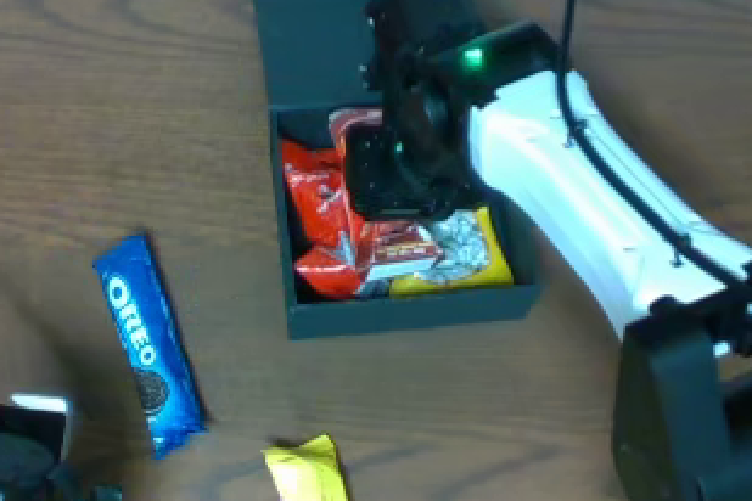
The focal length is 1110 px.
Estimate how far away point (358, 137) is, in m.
0.803
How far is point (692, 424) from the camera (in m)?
0.493
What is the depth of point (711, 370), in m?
0.486
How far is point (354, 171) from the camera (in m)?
0.796
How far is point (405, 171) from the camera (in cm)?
76.8
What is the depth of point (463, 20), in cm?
69.6
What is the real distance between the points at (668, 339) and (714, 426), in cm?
4.8
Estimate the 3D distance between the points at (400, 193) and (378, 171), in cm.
2.3
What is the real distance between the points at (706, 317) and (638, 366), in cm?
4.1
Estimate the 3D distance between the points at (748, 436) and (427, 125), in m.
0.249
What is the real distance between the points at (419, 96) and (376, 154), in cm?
16.2
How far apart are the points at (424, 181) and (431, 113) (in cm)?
12.4
